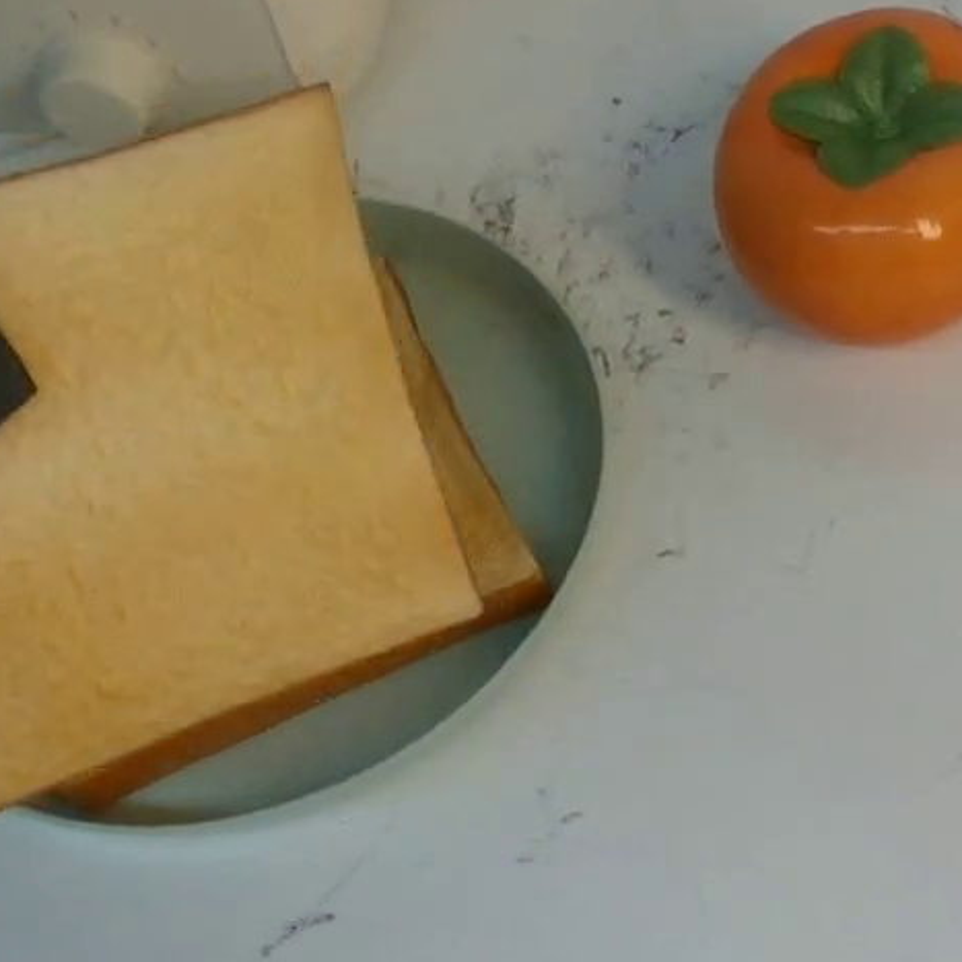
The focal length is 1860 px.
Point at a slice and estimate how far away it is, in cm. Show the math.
Location: (180, 548)
Edge pixels: (28, 178), (207, 727)
Span in pixels = sqrt((207 - 28)^2 + (727 - 178)^2) = 577 px
Physical span: about 11.7 cm
Depth = focal length * physical span / span in pixels = 1860 * 11.7 / 577 = 37.7 cm
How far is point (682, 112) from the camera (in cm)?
53.9
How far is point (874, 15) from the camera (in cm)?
46.6
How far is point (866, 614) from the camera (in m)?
0.43
